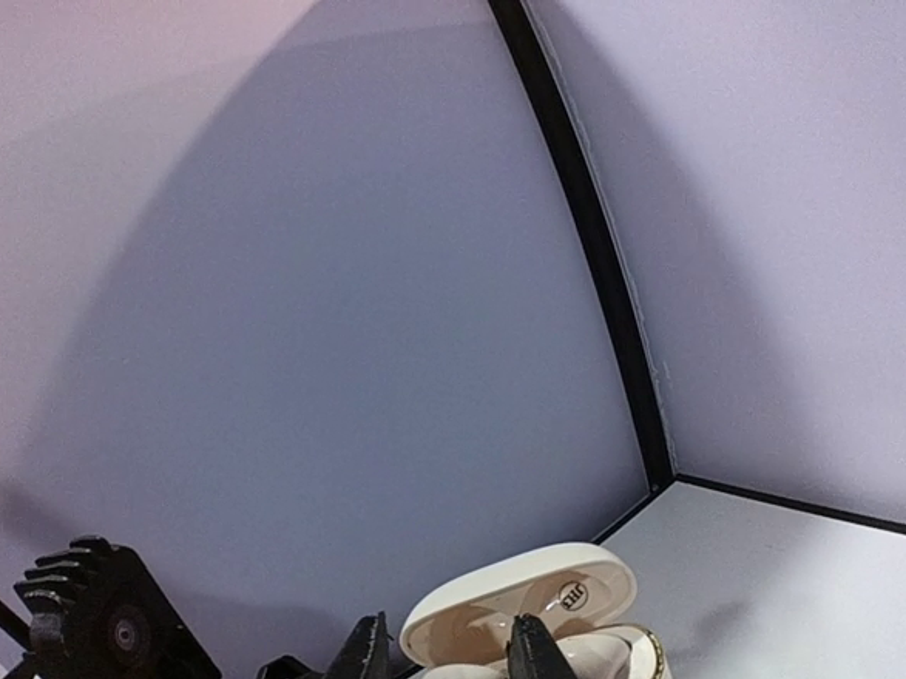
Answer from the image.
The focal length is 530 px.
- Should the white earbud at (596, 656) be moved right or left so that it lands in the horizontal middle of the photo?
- Left.
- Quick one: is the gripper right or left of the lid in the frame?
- Left.
